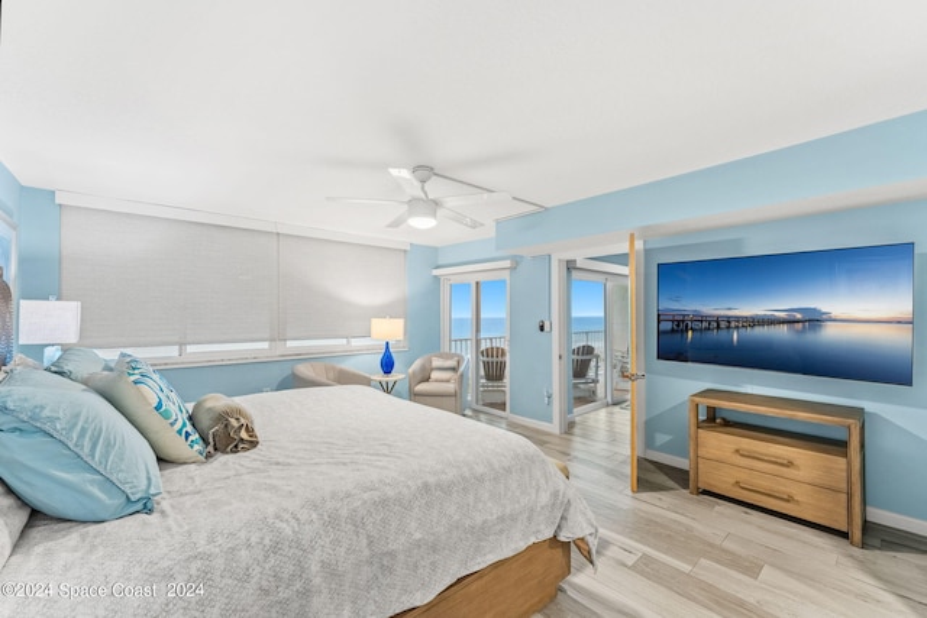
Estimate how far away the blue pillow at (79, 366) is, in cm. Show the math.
Opposite edges: (45, 369), (106, 362)
Physical size ~ 29.8 cm
Apparent size = sqrt((106 - 45)**2 + (369 - 362)**2) = 61 px
Focal length ~ 400 px
Distance = focal length * physical size / apparent size = 400 * 29.8 / 61 = 195.4 cm
